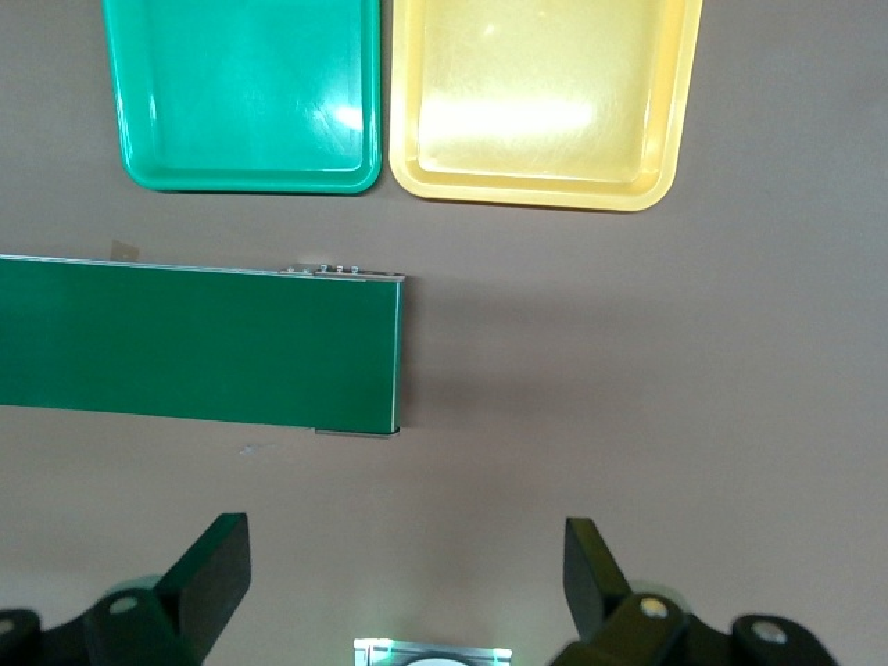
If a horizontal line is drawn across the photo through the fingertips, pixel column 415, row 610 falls below it.
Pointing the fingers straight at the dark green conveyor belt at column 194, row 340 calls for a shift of 9 inches left and 1 inch up.
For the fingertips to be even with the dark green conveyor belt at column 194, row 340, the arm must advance 14 inches.
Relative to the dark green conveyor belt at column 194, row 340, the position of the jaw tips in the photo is lower.
